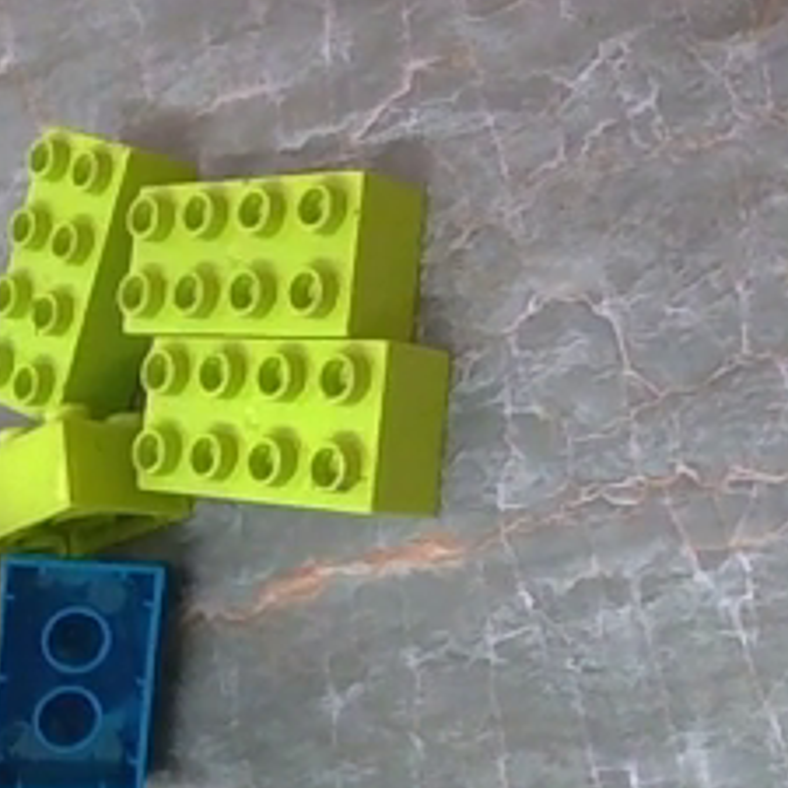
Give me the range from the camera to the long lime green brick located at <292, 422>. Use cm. 25.6
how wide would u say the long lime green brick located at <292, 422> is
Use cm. 3.0
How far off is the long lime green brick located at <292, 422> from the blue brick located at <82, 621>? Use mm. 68
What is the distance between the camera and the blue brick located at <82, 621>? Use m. 0.279
